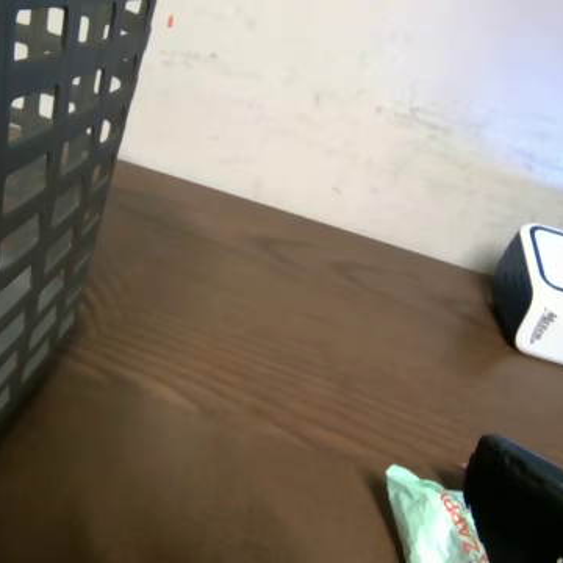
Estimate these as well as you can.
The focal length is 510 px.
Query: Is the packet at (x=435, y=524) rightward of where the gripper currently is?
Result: Yes.
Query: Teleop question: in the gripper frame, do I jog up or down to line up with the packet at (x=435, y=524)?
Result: Down.
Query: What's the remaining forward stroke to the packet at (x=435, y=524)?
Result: Around 10.9 cm.
